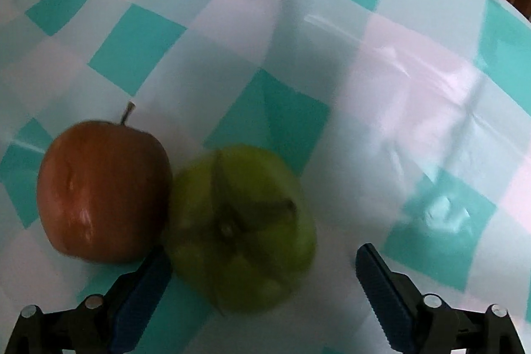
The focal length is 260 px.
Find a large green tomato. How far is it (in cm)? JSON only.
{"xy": [242, 228], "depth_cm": 7.8}
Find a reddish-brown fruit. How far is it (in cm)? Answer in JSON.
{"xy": [104, 175], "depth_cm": 7.6}
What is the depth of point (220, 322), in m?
0.103
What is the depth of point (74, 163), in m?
0.072
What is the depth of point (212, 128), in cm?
13.8
